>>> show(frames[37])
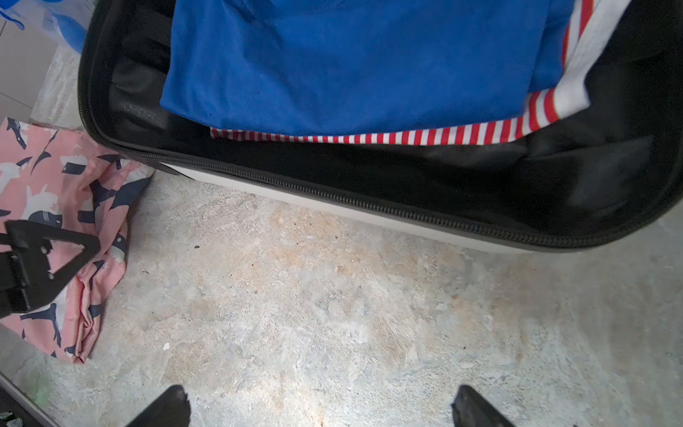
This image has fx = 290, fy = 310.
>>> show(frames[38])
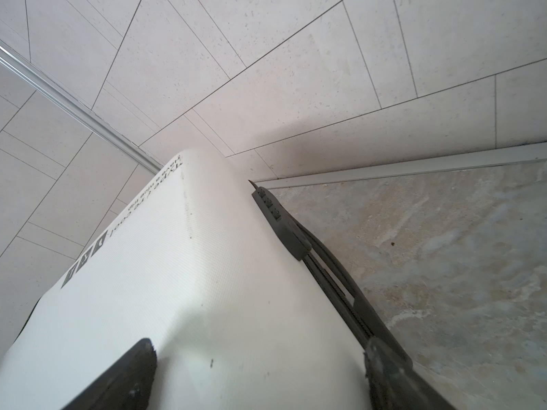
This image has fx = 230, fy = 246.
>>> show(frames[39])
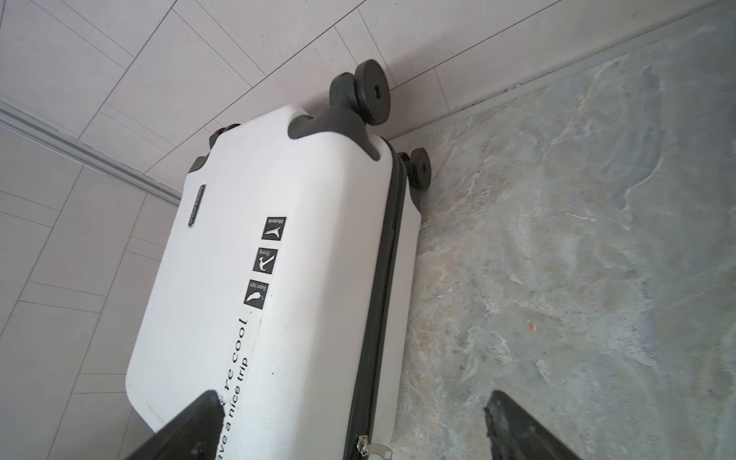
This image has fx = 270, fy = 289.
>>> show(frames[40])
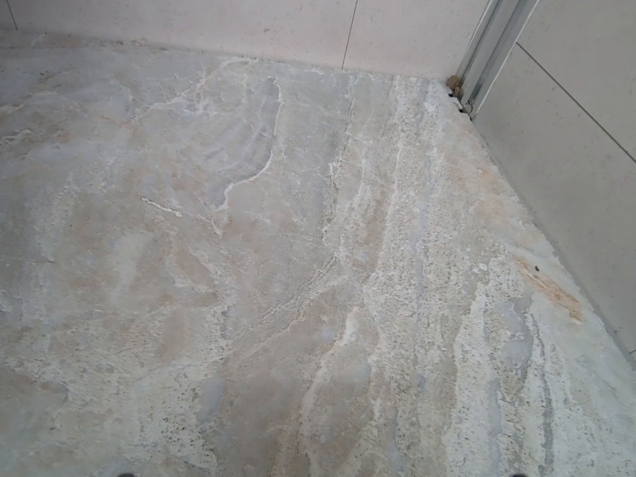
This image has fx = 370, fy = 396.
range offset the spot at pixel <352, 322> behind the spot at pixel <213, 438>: 54 mm.
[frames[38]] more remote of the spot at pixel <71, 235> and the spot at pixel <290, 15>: The spot at pixel <71, 235>.
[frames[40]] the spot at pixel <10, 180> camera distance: 222 mm.
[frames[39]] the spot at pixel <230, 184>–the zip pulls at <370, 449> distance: 303 mm.
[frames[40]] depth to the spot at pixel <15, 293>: 177 mm.
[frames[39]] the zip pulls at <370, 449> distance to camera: 237 mm.
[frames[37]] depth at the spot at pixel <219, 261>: 293 mm.
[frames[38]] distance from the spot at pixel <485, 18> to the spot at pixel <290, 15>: 167 mm.
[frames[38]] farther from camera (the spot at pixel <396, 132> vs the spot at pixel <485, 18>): The spot at pixel <396, 132>.
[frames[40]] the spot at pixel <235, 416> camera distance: 161 mm.
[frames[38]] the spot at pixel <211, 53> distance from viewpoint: 329 mm.
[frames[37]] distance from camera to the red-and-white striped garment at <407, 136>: 228 mm.
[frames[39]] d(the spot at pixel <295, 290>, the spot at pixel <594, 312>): 297 mm.
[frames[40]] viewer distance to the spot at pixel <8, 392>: 148 mm.
